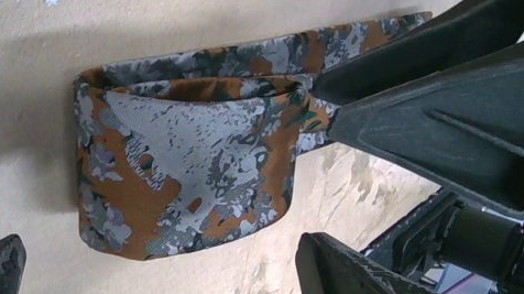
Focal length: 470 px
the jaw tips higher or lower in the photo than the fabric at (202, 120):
lower
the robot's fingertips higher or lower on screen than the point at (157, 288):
higher
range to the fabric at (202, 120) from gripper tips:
4.1cm
